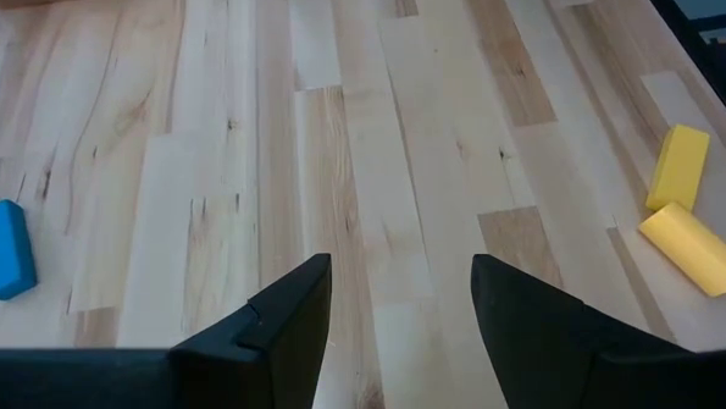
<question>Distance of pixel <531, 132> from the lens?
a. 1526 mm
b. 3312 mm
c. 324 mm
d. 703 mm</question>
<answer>c</answer>
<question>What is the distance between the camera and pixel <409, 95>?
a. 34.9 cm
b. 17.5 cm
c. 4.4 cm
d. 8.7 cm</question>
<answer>a</answer>
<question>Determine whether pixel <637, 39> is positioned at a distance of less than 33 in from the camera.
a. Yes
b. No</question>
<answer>a</answer>
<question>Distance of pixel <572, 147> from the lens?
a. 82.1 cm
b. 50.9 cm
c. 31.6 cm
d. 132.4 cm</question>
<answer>c</answer>
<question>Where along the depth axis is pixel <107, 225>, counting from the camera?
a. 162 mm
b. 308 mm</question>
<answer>b</answer>
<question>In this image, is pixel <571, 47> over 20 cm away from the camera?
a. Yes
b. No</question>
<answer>a</answer>
